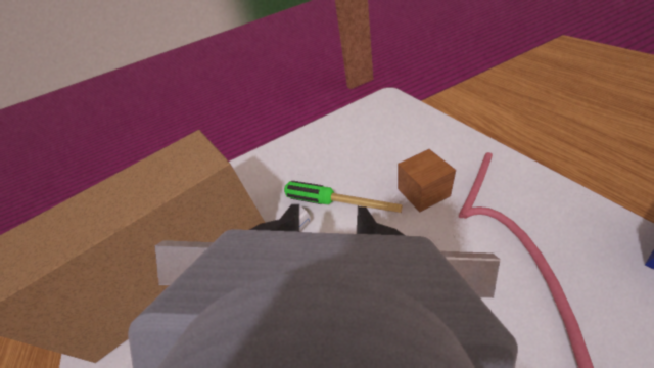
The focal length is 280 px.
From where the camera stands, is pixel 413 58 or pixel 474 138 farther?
pixel 413 58

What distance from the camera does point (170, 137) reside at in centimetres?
208.1

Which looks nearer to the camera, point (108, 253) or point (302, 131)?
point (108, 253)

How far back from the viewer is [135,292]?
0.589ft

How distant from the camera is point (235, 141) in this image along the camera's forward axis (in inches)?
73.86

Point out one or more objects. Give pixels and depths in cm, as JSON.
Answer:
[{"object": "cube", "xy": [425, 179], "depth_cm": 20.4}, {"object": "box", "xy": [109, 247], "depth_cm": 15.5}, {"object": "screwdriver", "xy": [329, 197], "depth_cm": 23.5}]

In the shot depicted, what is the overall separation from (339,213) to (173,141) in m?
2.152

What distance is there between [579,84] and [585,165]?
0.429ft

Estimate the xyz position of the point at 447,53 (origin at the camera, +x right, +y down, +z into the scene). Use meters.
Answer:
(0.944, -1.024, 2.176)

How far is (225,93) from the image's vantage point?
7.990ft

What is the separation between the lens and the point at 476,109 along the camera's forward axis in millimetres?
298

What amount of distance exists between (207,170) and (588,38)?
2790 mm

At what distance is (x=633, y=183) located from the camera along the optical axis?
20.5cm

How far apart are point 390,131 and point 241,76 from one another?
2.678 m

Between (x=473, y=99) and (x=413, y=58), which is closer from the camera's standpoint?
(x=473, y=99)

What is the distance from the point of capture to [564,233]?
7.43 inches

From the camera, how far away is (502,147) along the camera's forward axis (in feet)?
0.831

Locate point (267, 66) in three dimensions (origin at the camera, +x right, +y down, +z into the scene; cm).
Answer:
(-57.7, -113.0, 267.4)
